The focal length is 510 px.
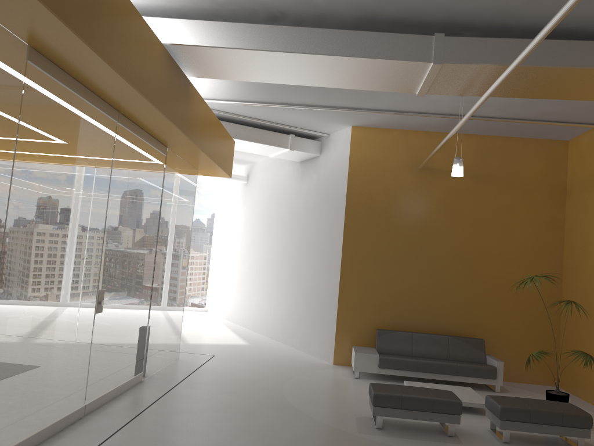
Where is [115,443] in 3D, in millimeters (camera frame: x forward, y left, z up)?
(4733, 1668, -2031)

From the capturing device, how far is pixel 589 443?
600 cm

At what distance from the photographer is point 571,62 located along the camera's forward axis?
5.33m

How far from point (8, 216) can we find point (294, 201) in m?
8.14

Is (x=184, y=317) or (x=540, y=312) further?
(x=184, y=317)

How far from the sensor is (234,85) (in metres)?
8.13

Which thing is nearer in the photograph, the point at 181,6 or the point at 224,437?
the point at 224,437

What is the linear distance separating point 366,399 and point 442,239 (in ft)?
12.0

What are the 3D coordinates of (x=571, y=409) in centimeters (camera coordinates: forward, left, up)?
(584, -311, -211)

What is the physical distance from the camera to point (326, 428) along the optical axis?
5.72 meters

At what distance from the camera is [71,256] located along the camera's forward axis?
489 cm

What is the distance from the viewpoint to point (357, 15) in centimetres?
556

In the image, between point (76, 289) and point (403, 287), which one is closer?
point (76, 289)

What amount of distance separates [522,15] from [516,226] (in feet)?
16.7

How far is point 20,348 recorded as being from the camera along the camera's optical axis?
4195mm

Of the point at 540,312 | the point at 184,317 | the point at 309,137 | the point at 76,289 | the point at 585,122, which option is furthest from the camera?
the point at 184,317

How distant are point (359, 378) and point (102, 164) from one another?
5.37 m

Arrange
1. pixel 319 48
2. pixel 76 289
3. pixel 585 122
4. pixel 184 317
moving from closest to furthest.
pixel 76 289
pixel 319 48
pixel 585 122
pixel 184 317

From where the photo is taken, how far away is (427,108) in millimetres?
8423

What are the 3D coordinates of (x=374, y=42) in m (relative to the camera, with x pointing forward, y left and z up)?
(5.47, -0.82, 1.92)

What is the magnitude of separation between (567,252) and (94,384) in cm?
808

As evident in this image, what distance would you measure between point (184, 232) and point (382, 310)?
3.88m

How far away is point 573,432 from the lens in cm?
568
